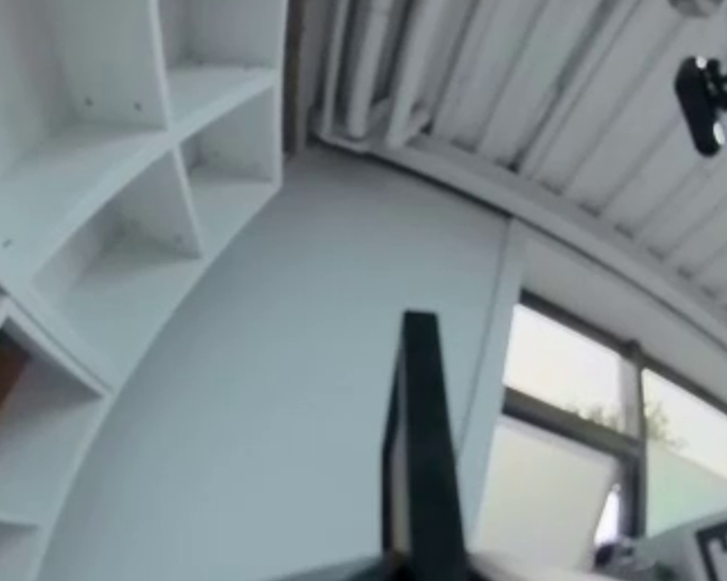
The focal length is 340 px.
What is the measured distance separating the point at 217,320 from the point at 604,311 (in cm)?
180.6

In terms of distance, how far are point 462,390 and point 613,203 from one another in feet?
4.070

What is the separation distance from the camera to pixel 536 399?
49.01 inches

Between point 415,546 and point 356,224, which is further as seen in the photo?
point 356,224

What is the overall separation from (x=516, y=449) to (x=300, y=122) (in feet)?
5.444

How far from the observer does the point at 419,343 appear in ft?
0.420

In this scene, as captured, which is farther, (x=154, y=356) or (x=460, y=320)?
(x=460, y=320)

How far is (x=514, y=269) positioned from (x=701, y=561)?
1358 mm

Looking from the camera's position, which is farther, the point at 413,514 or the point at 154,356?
the point at 154,356

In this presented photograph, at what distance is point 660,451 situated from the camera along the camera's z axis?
4.064 ft

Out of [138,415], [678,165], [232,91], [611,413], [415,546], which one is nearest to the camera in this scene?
[415,546]

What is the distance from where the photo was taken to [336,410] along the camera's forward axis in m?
0.876

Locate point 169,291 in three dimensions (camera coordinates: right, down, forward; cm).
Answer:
(-37.8, -1.1, 65.4)

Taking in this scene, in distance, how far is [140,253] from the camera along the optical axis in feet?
2.293

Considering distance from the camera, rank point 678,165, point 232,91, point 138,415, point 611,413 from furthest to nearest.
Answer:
point 611,413
point 678,165
point 138,415
point 232,91

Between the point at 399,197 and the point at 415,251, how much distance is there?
318 millimetres

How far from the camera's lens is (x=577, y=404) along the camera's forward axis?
53.05 inches

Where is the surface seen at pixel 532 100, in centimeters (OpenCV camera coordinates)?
(66.2, -84.1, 130.9)

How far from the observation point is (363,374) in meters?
0.955

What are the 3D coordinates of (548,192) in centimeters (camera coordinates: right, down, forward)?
(85.0, -50.7, 150.5)

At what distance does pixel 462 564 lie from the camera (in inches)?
2.84

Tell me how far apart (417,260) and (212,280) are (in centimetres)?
70.0

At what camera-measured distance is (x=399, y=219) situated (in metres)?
1.396
